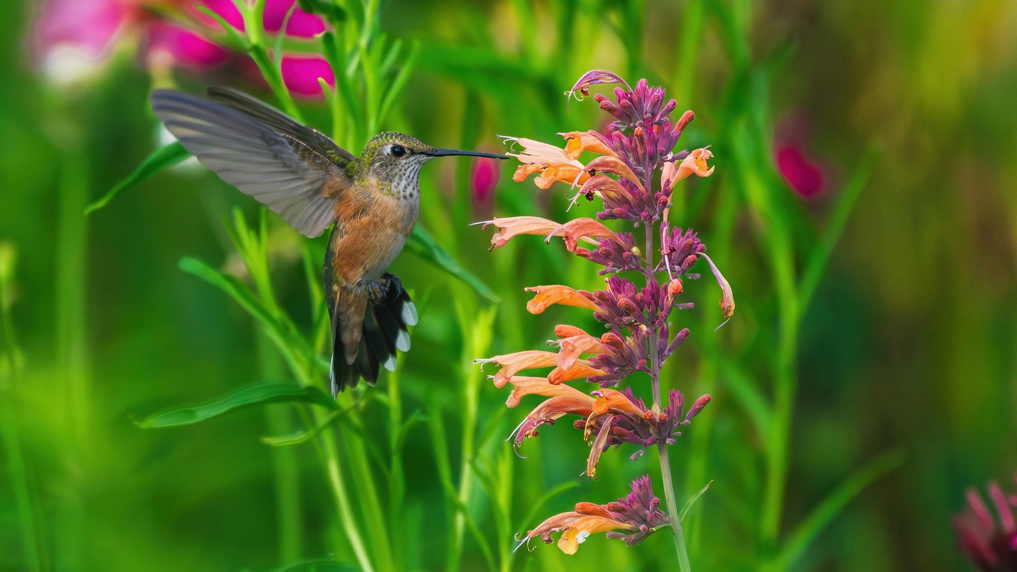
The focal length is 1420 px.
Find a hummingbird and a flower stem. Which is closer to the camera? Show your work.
Hummingbird: pixel (320, 203), depth ~ 29.2 cm
Flower stem: pixel (663, 446), depth ~ 21.7 cm
Depths: 21.7 < 29.2
Closer: flower stem
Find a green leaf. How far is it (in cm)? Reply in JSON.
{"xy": [239, 402], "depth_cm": 24.1}
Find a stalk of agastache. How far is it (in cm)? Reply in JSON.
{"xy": [621, 302], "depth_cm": 21.7}
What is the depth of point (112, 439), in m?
0.41
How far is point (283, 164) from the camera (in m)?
0.28
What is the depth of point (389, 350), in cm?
28.0
